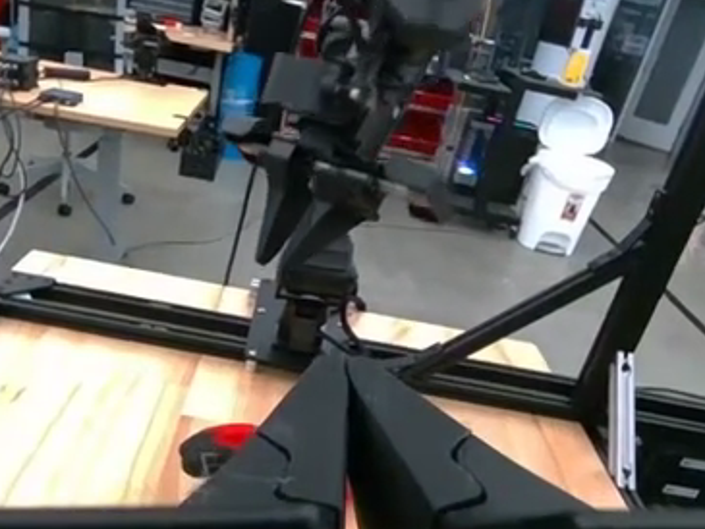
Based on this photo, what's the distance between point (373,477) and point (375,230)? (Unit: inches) approximately 147.1 inches
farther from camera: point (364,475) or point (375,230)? point (375,230)
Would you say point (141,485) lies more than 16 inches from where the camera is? yes
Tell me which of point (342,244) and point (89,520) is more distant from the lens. point (342,244)
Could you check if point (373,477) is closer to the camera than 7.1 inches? yes
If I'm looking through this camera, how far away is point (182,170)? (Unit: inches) approximately 86.6 inches
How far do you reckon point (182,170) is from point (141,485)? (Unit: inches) approximately 70.9 inches
